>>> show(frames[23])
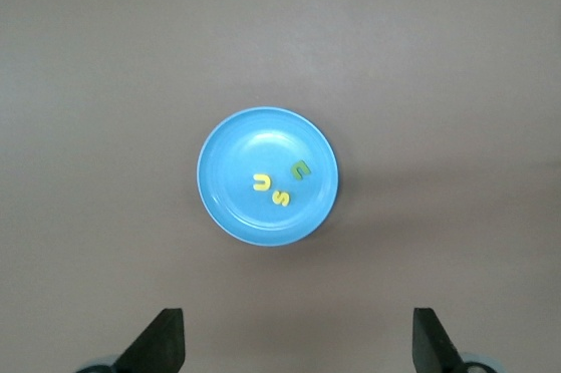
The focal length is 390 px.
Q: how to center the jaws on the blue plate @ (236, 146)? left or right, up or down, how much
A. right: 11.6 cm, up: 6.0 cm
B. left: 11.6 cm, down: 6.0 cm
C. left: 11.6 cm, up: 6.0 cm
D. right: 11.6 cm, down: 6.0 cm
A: C
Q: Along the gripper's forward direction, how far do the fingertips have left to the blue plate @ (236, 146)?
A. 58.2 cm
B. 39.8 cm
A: B
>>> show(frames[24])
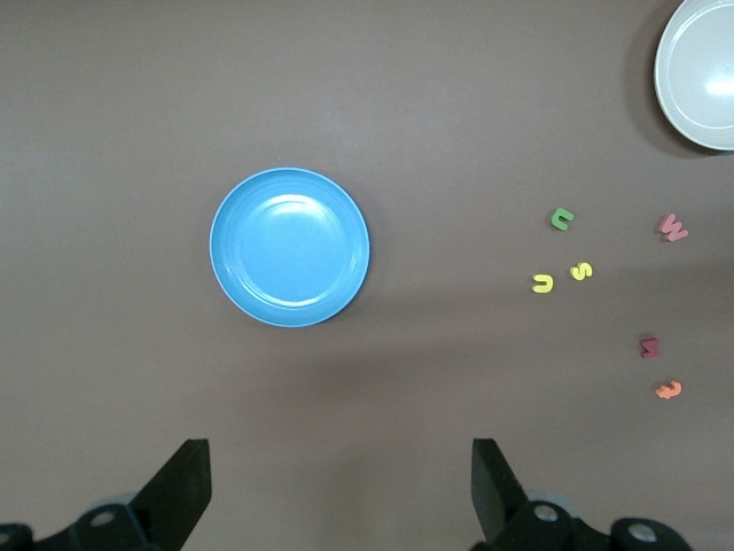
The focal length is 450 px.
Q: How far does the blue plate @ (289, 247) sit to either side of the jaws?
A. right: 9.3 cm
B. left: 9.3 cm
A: B
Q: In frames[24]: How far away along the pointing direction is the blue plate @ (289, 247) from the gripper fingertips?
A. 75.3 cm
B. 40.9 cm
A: B
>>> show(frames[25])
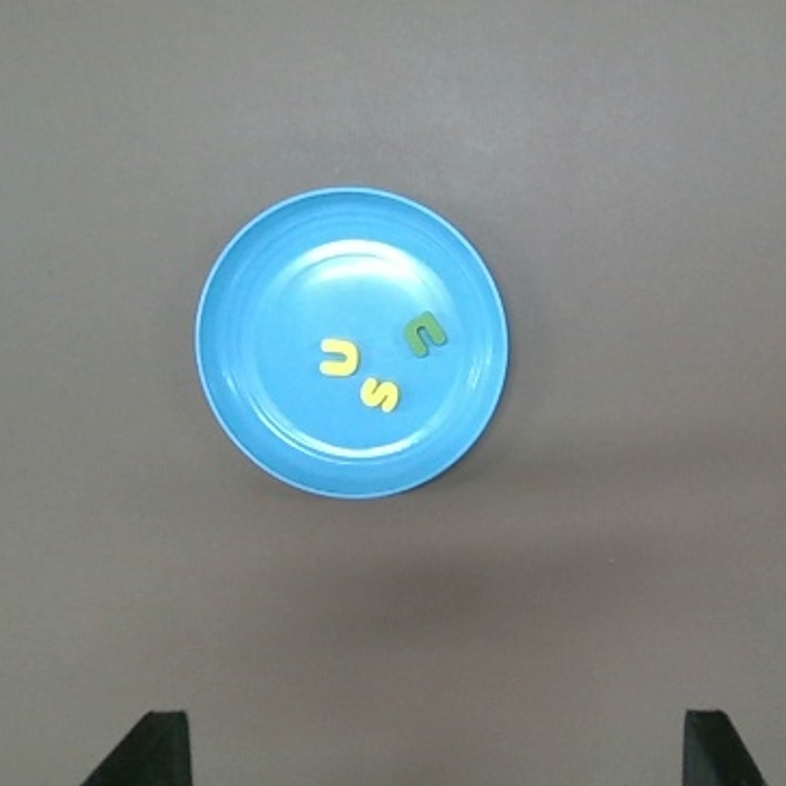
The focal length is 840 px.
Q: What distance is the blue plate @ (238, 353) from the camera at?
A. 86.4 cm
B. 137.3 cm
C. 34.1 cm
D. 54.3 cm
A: D
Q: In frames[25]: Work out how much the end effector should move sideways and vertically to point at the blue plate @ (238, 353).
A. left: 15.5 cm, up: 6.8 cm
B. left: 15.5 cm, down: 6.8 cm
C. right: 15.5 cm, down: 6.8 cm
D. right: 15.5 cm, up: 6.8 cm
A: A
